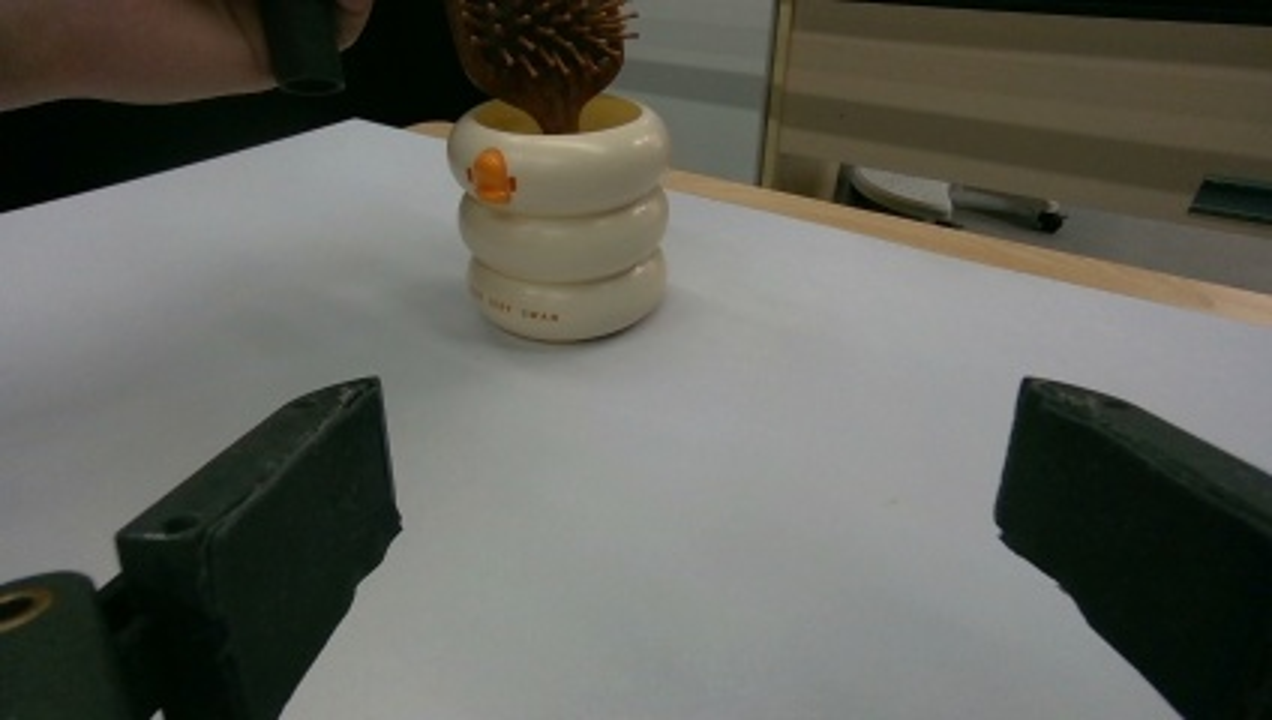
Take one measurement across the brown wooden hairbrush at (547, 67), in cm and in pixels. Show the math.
True size ≈ 6.8 cm
Endpoints: (466, 67), (619, 67)
Size in pixels = 619 - 466 = 153 px
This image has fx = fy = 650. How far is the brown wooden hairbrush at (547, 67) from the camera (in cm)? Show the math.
Distance from the camera = focal length × true size / size in pixels = 650 × 6.8 / 153 = 28.9 cm
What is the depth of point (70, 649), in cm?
4.7
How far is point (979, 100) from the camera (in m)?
1.235
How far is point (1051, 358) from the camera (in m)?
0.308
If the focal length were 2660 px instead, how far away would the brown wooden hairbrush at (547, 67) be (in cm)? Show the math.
Distance from the camera = focal length × true size / size in pixels = 2660 × 6.8 / 153 = 118.2 cm
